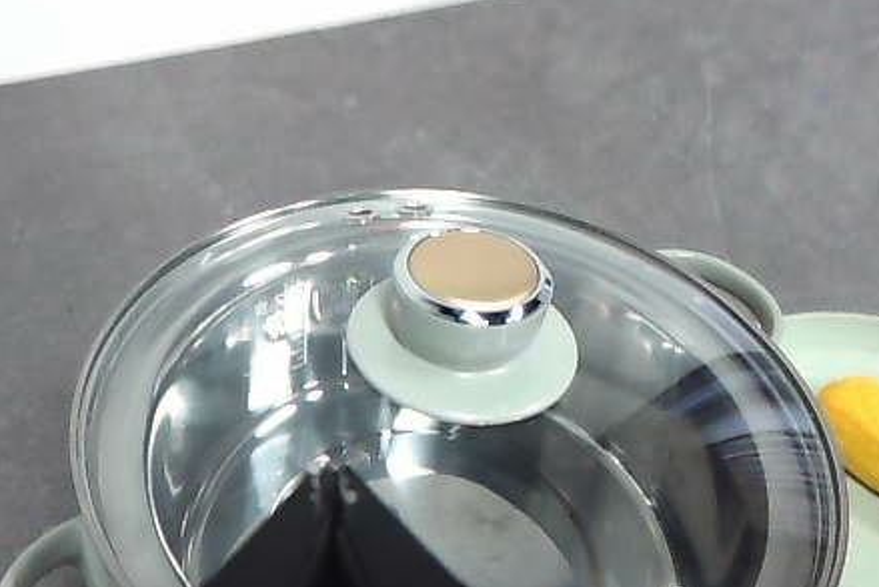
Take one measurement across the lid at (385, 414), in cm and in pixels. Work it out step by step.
True size ≈ 24.1 cm
Edges: (80, 383), (831, 461)
Size in pixels = sqrt((831 - 80)^2 + (461 - 383)^2) = 755 px
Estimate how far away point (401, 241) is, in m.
0.376
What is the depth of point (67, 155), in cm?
66.6
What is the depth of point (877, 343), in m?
0.515
